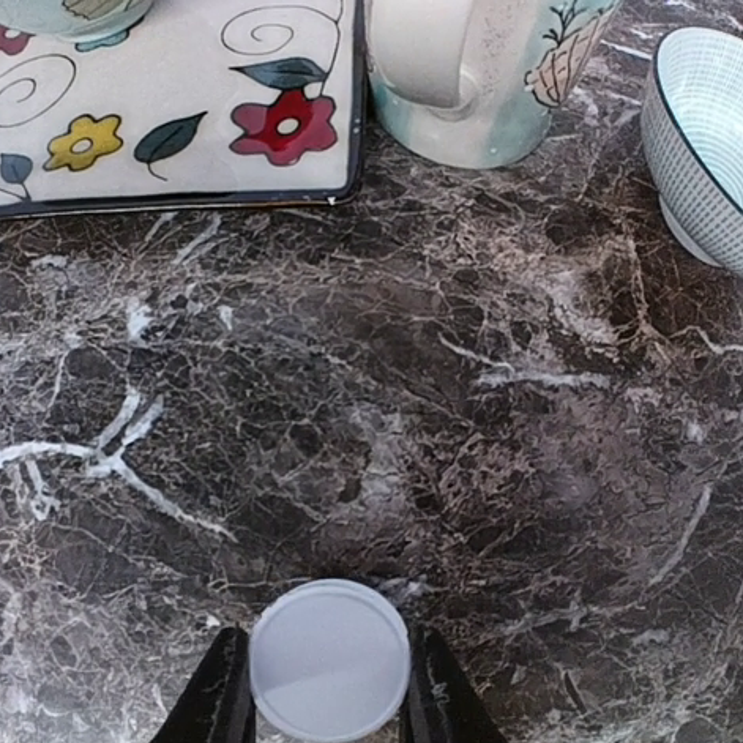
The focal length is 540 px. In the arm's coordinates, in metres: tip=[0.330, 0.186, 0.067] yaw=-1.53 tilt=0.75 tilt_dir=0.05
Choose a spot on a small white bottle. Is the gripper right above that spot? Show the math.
Small white bottle: at (327, 655)
Going straight down, the gripper lands at: (329, 654)
Error right in the picture ~ 0.000 m
Error up in the picture ~ 0.001 m
Picture right, in the arm's axes = (cos(yaw), sin(yaw)) = (cos(-1.53), sin(-1.53)) = (0.041, -0.999)
Picture up, in the arm's axes = (-sin(yaw), cos(yaw)) = (0.999, 0.041)
Move = error right * picture right + error up * picture up = 0.000 * (0.041, -0.999) + 0.001 * (0.999, 0.041) = (0.001, 0.000) m
New position = tip + move = (0.330, 0.186) + (0.001, 0.000) = (0.331, 0.186) m
Distance to move = sqrt(0.001**2 + 0.000**2) = 0.001 m
Lined up (within 0.02 m)? 0.001 < 0.02, so yes
